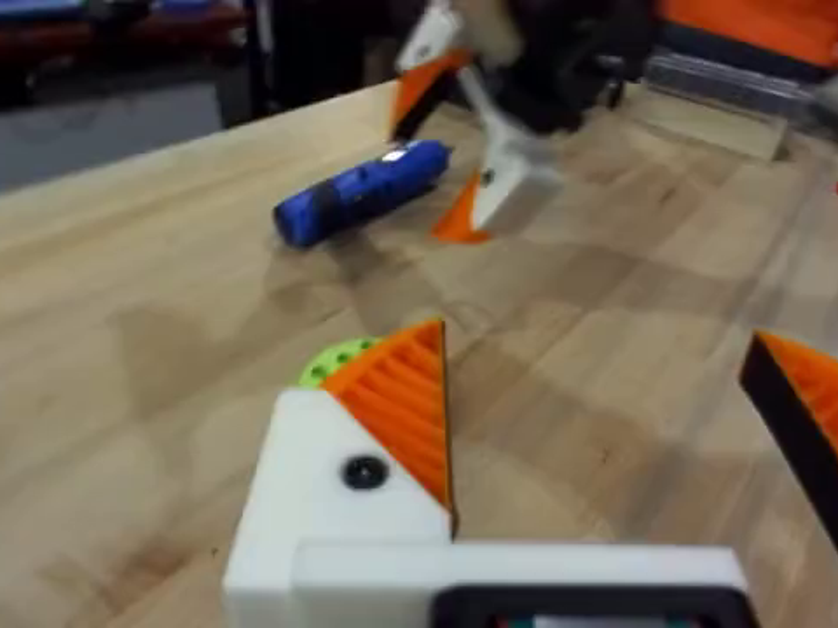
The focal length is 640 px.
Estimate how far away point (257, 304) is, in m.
0.457
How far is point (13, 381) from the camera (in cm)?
37.4
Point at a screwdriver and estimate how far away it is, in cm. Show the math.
Pixel: (360, 189)
Edges: (354, 167), (376, 217)
Apparent size = sqrt((376 - 354)**2 + (217 - 167)**2) = 55 px
True size ~ 4.6 cm
Depth = focal length * true size / apparent size = 640 * 4.6 / 55 = 53.5 cm
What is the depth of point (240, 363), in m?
0.407
